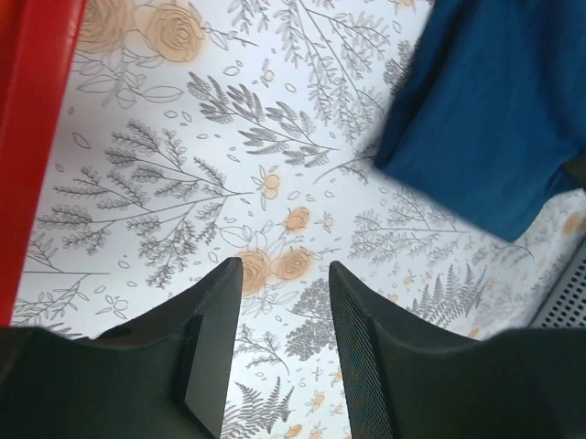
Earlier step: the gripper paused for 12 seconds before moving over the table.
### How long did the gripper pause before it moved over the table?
It paused for 12 seconds.

### From this vantage point, how far off is the point near 494,120? Answer in m.
~0.309 m

### I'd like the distance from the camera to the surface at 421,288. Answer in m.
~0.385 m

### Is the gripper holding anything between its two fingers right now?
No, there is nothing between its fingers.

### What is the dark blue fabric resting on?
a white surface with a botanical print

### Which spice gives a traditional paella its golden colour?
saffron

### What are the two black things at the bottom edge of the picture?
gripper fingers

### What's the distance from my viewpoint to the surface at 190,89? Answer in m.
~0.196 m

### What depth would a depth sensor at the camera report for the surface at 318,31? Answer in m.
~0.216 m

